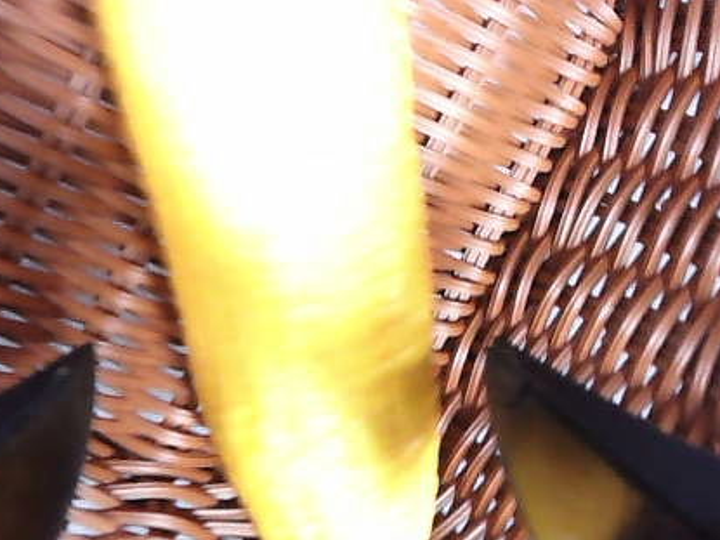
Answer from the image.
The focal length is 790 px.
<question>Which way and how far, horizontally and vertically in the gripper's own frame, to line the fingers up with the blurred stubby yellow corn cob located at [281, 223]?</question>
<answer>Left by 0.2 centimeters / up by 2.3 centimeters.</answer>
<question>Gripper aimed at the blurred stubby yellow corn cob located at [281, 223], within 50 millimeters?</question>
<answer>Yes</answer>
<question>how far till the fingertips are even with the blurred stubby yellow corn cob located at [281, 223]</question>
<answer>About 0.8 centimeters.</answer>
